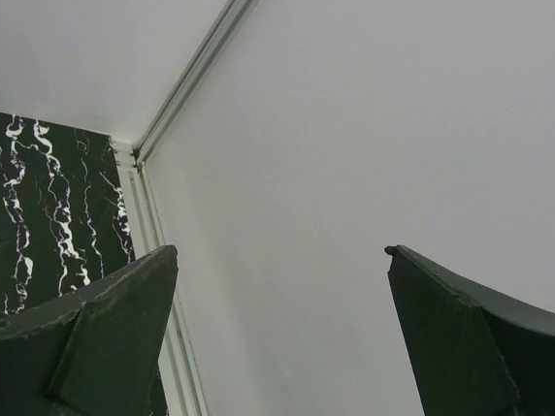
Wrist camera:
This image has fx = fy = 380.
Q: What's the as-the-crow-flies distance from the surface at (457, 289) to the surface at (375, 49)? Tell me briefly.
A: 39.4 cm or so.
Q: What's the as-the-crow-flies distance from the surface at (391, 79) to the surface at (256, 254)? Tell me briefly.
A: 29.1 cm or so.
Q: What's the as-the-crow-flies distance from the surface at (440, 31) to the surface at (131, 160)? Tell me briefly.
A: 60.4 cm or so.
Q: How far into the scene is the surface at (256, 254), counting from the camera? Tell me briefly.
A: The camera is 54.4 cm from the surface at (256, 254).
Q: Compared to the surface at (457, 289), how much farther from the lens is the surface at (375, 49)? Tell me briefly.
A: Approximately 33.3 cm.
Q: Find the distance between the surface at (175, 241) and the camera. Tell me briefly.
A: I'd estimate 69.4 cm.
